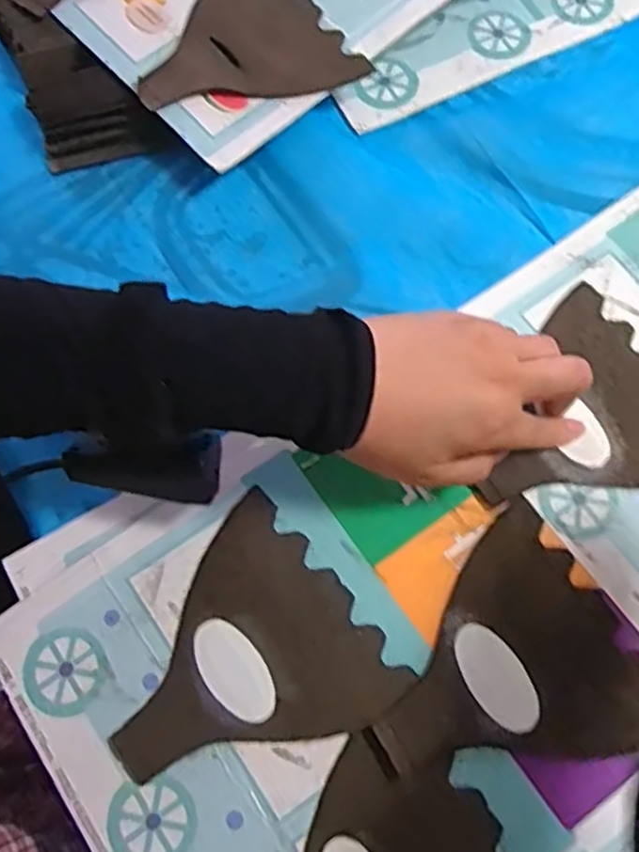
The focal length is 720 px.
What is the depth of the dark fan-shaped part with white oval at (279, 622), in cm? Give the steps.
Edges: (122, 763), (340, 580)
Actual size ≈ 13.6 cm
Apparent size = √((340 - 122)² + (763 - 580)²) = 285 px
Distance = focal length · actual size / apparent size = 720 · 13.6 / 285 = 34.4 cm
